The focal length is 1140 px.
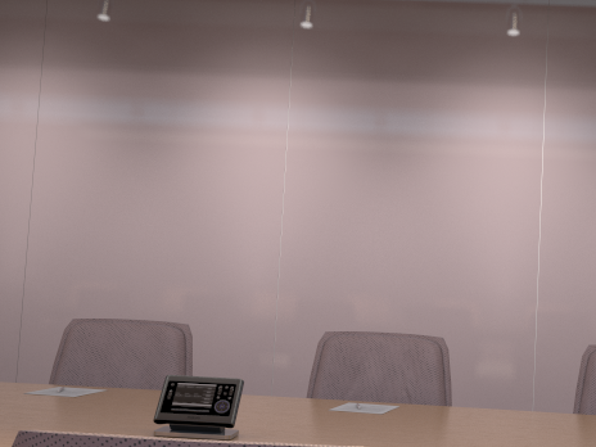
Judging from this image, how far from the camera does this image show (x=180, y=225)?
23.2 ft

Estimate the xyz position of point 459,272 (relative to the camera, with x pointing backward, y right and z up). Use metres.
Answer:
(-6.77, 0.96, -0.30)

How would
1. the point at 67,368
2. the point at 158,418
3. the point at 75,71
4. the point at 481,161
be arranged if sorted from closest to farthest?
the point at 158,418 < the point at 67,368 < the point at 481,161 < the point at 75,71

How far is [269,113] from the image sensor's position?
23.0 ft

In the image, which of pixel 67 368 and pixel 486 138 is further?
pixel 486 138

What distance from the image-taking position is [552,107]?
265 inches

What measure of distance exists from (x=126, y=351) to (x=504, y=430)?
1715mm

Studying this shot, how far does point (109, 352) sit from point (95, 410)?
108 cm

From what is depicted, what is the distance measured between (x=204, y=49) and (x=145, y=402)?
3.92 m

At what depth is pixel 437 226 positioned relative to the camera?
6.80m

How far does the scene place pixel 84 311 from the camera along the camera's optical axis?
7133 mm

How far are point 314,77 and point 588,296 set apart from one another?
83.5 inches

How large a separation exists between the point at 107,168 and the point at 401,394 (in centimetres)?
352

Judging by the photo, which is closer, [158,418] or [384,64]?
[158,418]

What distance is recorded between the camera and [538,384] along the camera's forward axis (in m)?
6.65

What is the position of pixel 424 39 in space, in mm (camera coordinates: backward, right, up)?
(-6870, 768, 1124)

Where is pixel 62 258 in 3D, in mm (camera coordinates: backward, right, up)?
(-7174, -1421, -210)

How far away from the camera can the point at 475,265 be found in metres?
6.75

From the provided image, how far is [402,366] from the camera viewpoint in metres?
4.17

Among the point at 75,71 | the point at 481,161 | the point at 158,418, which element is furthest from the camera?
the point at 75,71

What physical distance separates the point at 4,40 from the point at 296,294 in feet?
7.95

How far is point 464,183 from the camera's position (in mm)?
6786

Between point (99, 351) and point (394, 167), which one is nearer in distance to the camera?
point (99, 351)
